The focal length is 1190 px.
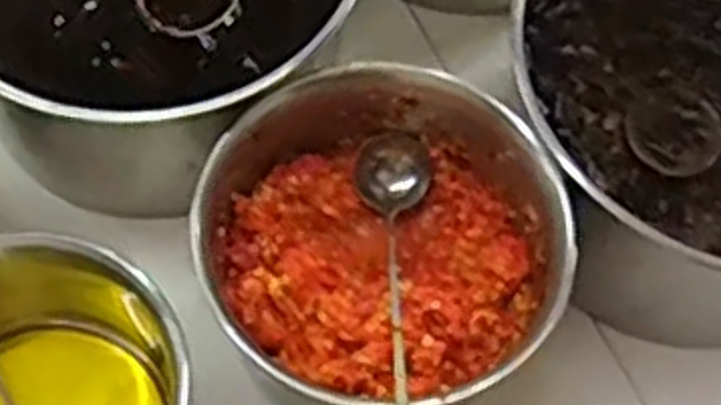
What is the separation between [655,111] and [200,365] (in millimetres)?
270

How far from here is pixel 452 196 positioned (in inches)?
22.89

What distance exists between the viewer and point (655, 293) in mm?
601

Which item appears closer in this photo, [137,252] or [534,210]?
[534,210]

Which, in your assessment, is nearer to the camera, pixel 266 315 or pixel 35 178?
pixel 266 315

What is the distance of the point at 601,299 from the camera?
1.995 feet

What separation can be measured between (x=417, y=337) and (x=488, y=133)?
98mm

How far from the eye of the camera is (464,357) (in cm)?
55.2

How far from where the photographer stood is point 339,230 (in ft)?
1.900

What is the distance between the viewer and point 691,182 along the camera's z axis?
2.071 feet

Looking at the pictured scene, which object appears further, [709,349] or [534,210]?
[709,349]

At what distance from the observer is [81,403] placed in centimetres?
57.9

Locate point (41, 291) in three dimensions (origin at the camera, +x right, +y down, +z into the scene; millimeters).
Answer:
(-155, 43, 573)

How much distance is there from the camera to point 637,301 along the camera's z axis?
60.5 cm

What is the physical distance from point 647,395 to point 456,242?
127 millimetres

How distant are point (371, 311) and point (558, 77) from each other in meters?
0.149

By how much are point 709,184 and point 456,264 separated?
0.153 metres

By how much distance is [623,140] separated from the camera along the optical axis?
61.7 centimetres

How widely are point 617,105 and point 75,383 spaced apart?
306 mm

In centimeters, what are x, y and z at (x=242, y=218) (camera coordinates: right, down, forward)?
(-5.5, 0.7, 55.0)

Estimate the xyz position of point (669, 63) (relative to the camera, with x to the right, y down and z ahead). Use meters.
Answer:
(0.160, -0.072, 0.625)
